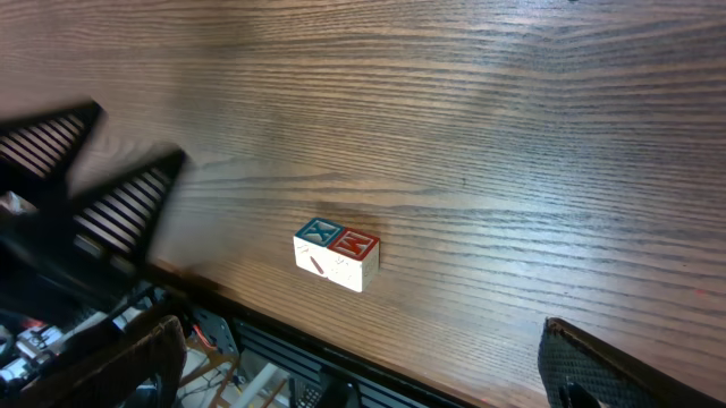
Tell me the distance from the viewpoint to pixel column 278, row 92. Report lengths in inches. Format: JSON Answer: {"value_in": 10}
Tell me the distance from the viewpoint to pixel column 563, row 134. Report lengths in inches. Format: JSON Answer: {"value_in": 7}
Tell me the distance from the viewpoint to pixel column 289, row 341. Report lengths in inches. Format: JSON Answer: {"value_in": 16}
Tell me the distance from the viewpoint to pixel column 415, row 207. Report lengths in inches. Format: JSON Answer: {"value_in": 10}
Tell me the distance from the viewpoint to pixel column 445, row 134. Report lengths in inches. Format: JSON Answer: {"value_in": 8}
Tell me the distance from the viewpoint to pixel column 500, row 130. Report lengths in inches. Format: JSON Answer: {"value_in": 8}
